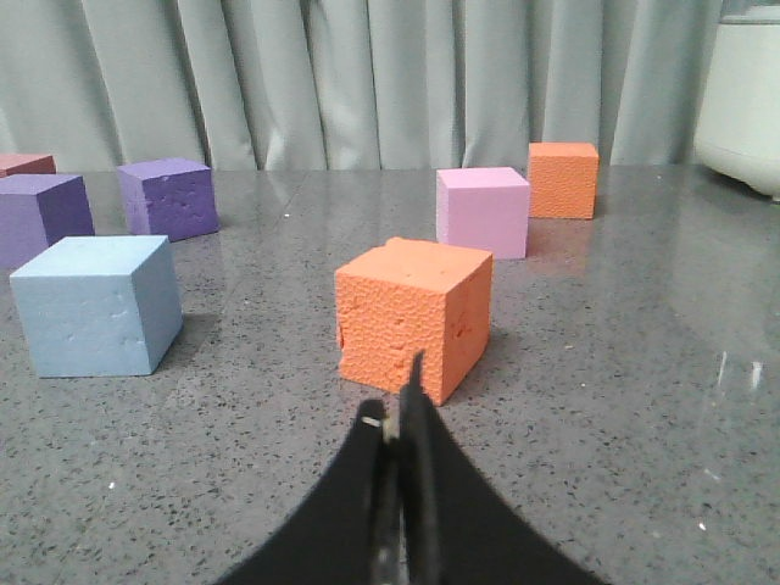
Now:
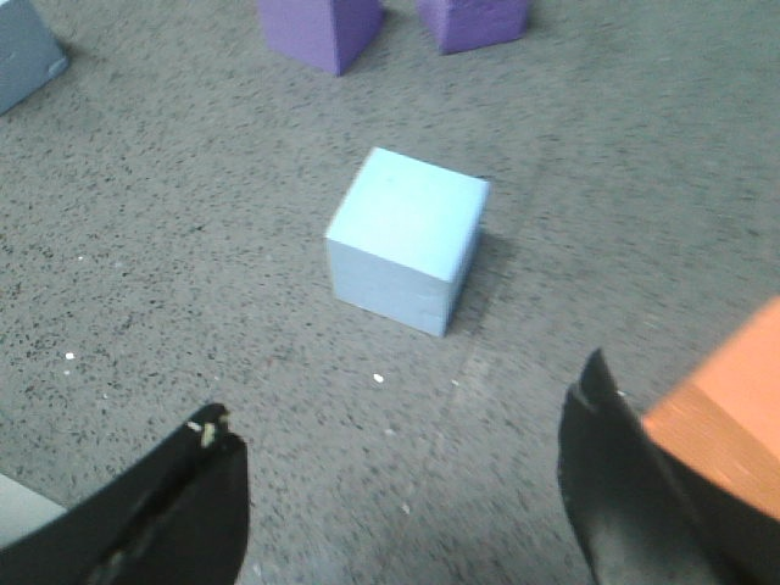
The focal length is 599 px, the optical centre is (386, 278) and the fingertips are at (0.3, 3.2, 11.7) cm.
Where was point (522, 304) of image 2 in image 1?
[230, 341]
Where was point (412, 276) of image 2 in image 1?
[99, 287]
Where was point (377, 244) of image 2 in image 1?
[61, 271]
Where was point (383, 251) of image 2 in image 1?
[67, 273]
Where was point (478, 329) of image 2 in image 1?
[188, 362]
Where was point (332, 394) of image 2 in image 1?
[28, 434]
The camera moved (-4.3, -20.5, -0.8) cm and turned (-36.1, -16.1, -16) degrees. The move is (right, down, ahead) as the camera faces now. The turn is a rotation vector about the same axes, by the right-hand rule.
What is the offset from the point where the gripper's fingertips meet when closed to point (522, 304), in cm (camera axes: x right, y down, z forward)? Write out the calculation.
Same point in image 1: (230, 341)
Lens distortion: small
Corrected for the turn = (230, 341) rotated by (36.1, 16.1, 16) degrees = (441, -91)
Shift in y = -91 − 304 = -395 px
Pixels from centre = -91 − 278 = -369 px
Depth = (focal length × move down − pixels from centre × move ahead) ÷ shift = (599 × (-20.5) − (-369) × (-0.8)) ÷ (-395) = (-12279.5 − 295.2) ÷ (-395) = -12574.7 ÷ (-395) = 31.8 cm
Right of the camera = (x − centre x) × depth ÷ focal length = (522 − 386) × 31.8 ÷ 599 = 7.2 cm
Down from the camera = (y − centre y) × depth ÷ focal length = (304 − 278) × 31.8 ÷ 599 = 1.4 cm
From the fingertips = (right, down, depth) − fingertips = (7.2, 1.4, 31.8) − (0.3, 3.2, 11.7) = (6.9, -1.8, 20.1) cm
If I closed now, would that point be between the fingertips? no
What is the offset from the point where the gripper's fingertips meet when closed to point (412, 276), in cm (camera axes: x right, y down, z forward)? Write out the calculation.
Same point in image 1: (99, 287)
Lens distortion: small
Corrected for the turn = (99, 287) rotated by (36.1, 16.1, 16) degrees = (313, -198)
Shift in y = -198 − 276 = -474 px
Pixels from centre = -198 − 278 = -476 px
Depth = (focal length × move down − pixels from centre × move ahead) ÷ shift = (599 × (-20.5) − (-476) × (-0.8)) ÷ (-474) = (-12279.5 − 380.8) ÷ (-474) = -12660.3 ÷ (-474) = 26.7 cm
Right of the camera = (x − centre x) × depth ÷ focal length = (412 − 386) × 26.7 ÷ 599 = 1.2 cm
Down from the camera = (y − centre y) × depth ÷ focal length = (276 − 278) × 26.7 ÷ 599 = -0.1 cm
From the fingertips = (right, down, depth) − fingertips = (1.2, -0.1, 26.7) − (0.3, 3.2, 11.7) = (0.9, -3.3, 15.0) cm
If I closed now, would that point be between the fingertips? no
